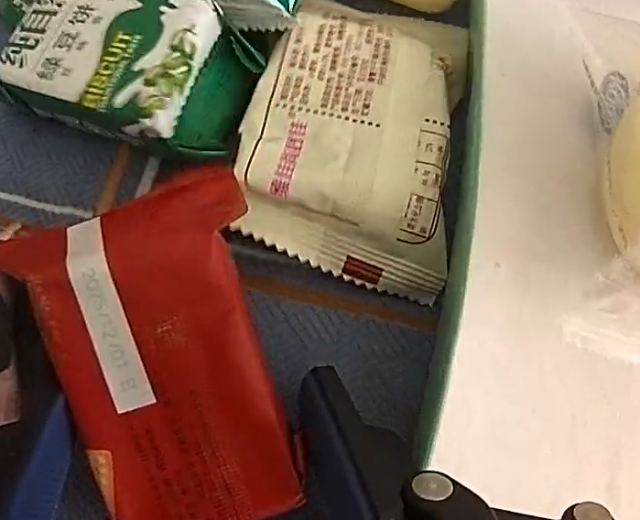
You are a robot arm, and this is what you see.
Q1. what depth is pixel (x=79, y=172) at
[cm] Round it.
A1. 15 centimeters.

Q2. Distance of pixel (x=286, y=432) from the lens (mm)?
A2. 106 millimeters.

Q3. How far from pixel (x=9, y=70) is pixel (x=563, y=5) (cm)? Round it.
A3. 18 centimeters.

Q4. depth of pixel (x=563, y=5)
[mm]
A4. 167 millimeters.

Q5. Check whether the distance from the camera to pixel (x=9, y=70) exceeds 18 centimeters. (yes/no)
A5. No.

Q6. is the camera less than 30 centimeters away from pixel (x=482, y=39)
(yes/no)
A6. Yes.

